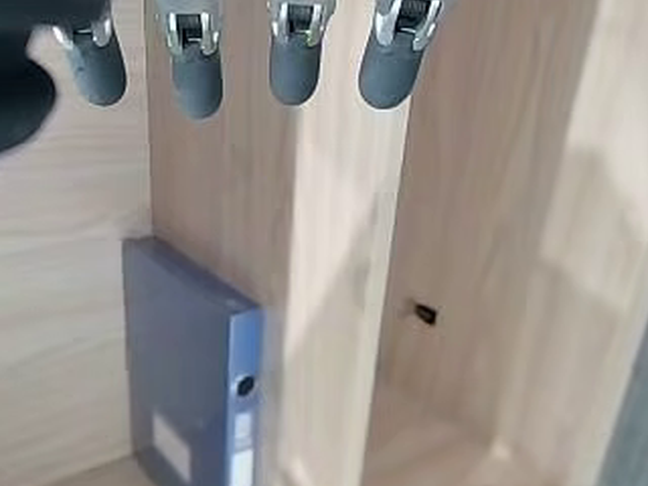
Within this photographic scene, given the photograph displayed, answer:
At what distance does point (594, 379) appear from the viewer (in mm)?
790

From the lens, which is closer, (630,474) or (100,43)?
(100,43)

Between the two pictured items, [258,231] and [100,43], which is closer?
[100,43]

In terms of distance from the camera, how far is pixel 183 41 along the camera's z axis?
0.164m

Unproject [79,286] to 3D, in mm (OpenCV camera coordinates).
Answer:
(-269, 50, 666)

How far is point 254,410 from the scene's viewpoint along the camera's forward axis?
0.604 meters

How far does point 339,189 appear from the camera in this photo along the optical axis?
0.481 m

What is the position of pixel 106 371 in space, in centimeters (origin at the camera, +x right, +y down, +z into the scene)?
(-25.9, 15.8, 72.8)

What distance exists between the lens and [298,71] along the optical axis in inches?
7.37

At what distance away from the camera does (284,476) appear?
0.592 metres

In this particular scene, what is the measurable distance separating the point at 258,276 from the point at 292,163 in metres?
0.116

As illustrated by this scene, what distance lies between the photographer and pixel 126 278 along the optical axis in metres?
0.702

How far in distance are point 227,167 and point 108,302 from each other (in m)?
0.245

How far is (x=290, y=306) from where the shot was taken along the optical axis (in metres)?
0.546

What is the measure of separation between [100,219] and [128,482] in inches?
11.71

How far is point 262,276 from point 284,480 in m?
0.192

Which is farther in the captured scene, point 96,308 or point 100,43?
point 96,308

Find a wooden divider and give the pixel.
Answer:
(335,331)
